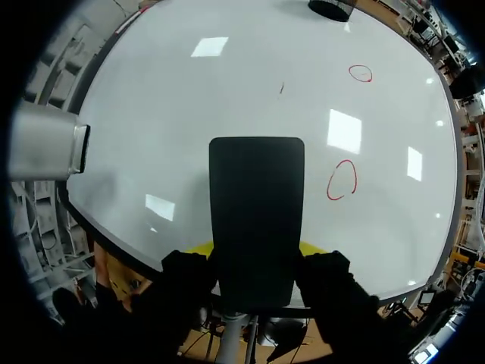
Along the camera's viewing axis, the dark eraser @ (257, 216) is 3.2 inches out.
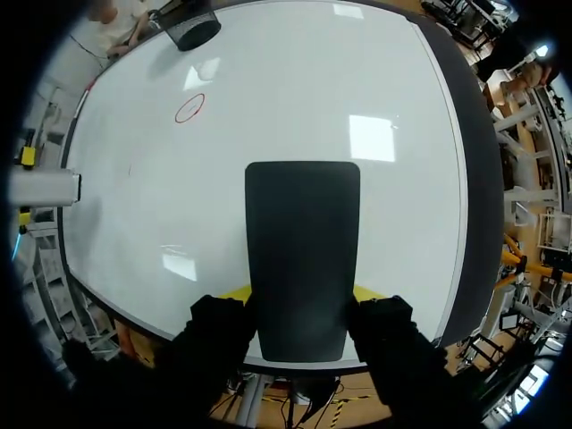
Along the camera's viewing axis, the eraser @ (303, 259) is 3.2 inches out.
